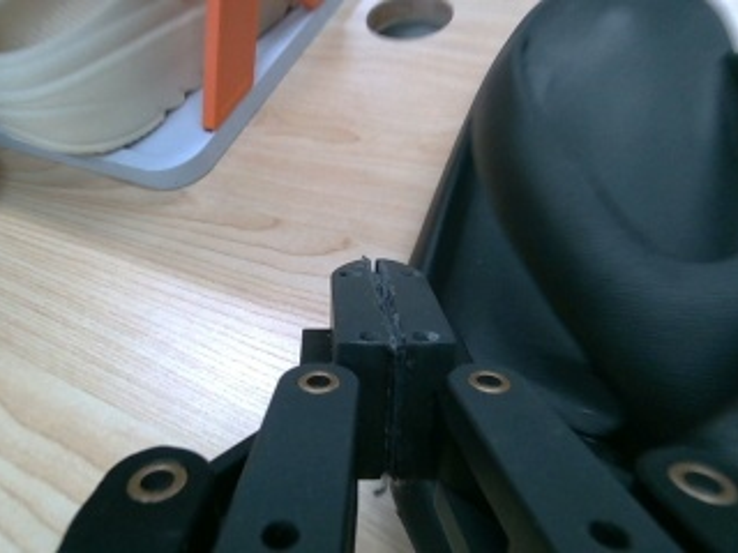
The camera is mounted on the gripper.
[request] How far away does the spot at pixel (695,420) sit from the point where this was shot?
[reply] 4.4 inches
[request] Could you estimate how far the spot at pixel (38,330) is from the camera?
[reply] 7.6 inches
[request] How far do you reckon the spot at pixel (695,420) is from the spot at pixel (38,330)?
[reply] 8.7 inches
[request] Estimate how far from the lens the spot at pixel (356,28) is.
[reply] 11.4 inches
[request] i need the depth for the spot at pixel (121,109)
[reply] 8.6 inches
[request] How far away does the spot at pixel (383,201) sit from the point where this was shot?
[reply] 8.4 inches
[request] Tell me the distance from the camera to the spot at pixel (58,51).
[reply] 7.6 inches
